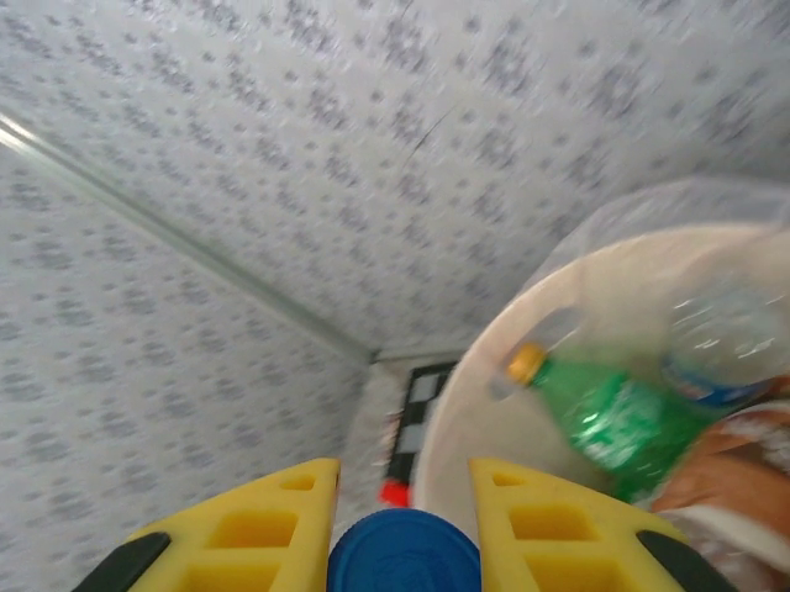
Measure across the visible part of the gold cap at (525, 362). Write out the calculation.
Physical size: about 3.0 cm
Opposite edges: (514, 381), (537, 344)
Size in pixels = sqrt((537 - 514)^2 + (381 - 344)^2) = 44 px
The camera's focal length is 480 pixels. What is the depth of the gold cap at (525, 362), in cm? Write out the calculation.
Distance = focal length * physical size / size in pixels = 480 * 3.0 / 44 = 32.7 cm
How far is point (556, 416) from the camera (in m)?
0.329
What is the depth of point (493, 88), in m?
0.408
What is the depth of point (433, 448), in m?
0.312
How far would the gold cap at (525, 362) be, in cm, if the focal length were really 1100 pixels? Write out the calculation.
Distance = focal length * physical size / size in pixels = 1100 * 3.0 / 44 = 75.0 cm
